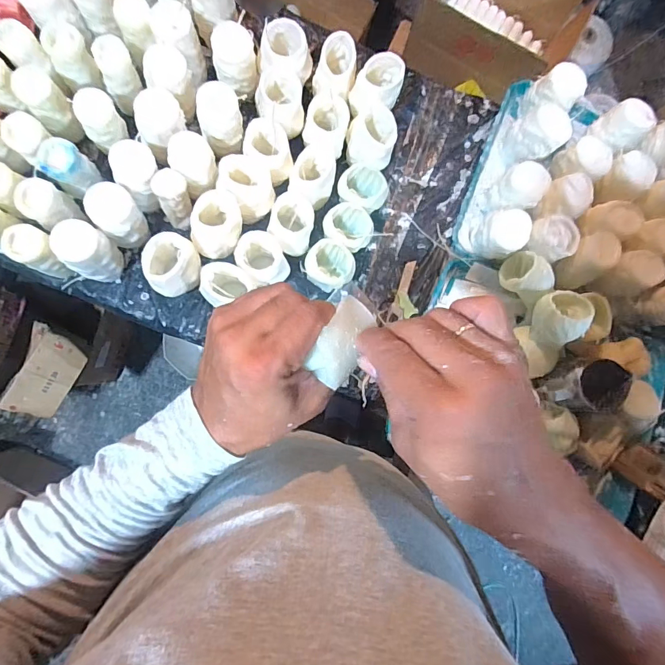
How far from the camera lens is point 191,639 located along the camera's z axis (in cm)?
18.0

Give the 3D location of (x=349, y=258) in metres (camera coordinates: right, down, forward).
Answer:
(0.027, -0.117, 0.641)

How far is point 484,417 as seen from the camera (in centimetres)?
19.2

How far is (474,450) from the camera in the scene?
19.5 centimetres

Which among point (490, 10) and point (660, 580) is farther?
point (490, 10)

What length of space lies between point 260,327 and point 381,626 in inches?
6.59

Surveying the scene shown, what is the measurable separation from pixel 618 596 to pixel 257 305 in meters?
0.267

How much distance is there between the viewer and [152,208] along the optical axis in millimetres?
616

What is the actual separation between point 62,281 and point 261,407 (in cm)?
55.3

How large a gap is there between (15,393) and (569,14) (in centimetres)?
157.5

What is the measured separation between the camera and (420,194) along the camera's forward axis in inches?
28.37

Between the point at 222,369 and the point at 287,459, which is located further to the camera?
the point at 287,459

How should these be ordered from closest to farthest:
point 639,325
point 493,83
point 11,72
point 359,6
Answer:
point 11,72, point 639,325, point 493,83, point 359,6

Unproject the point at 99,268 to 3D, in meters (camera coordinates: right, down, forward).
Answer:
(-0.327, -0.089, 0.574)

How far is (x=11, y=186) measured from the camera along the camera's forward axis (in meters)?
0.537

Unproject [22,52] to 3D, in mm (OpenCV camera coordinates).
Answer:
(-426, -386, 562)

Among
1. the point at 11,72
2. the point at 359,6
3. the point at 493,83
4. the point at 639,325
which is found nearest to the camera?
the point at 11,72

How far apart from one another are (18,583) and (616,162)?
2.868ft

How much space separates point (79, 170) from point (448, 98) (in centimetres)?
61.4

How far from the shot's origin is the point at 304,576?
0.725ft

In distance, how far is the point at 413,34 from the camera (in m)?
1.053

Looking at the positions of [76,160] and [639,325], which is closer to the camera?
[76,160]

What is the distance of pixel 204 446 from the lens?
0.864ft
